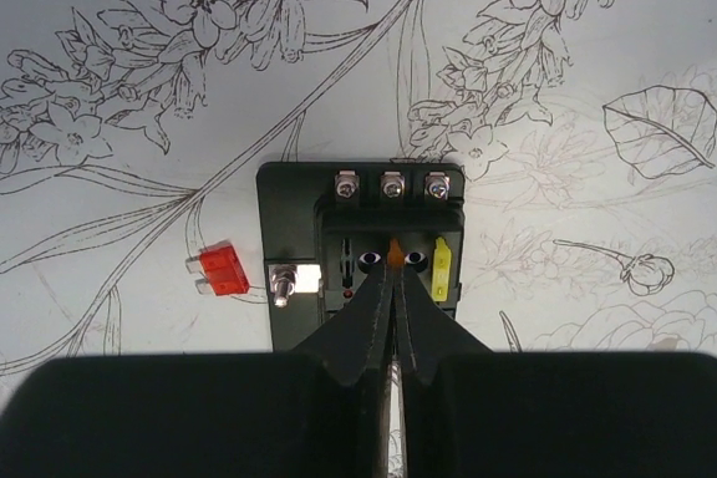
Q1. Estimate the left/right move needed to align the gripper with the orange fuse @ (396, 253). Use a full sentence.
A1. The lateral shift required before the jaws line up with the orange fuse @ (396, 253) is 0.5cm right.

Q2. How far sideways must you move the gripper to be aligned with the fuse box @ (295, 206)? Use a full sentence.
A2. Centering the tool tip on the fuse box calls for a sideways translation of 2.9cm left.

Q3. Verify: TCP axis passes within 4.9cm of the loose red fuse @ (225, 270).
A3. No

Q4. In gripper-forward terms, how far away is the loose red fuse @ (225, 270) from the tips? Use a full sentence.
A4. To be level with the loose red fuse @ (225, 270), the gripper must still advance 1.7cm.

Q5. how far ahead along the gripper direction is the orange fuse @ (396, 253)
Use a full sentence.
A5. Ignoring sideways offset, the orange fuse @ (396, 253) is ahead of the fingertips along the gripper's pointing direction by 0.9cm.

Q6. How far from the tips of my gripper is the yellow fuse @ (442, 268)? Use a full sentence.
A6. The separation between the fingertips and the yellow fuse @ (442, 268) measures 2.3cm.

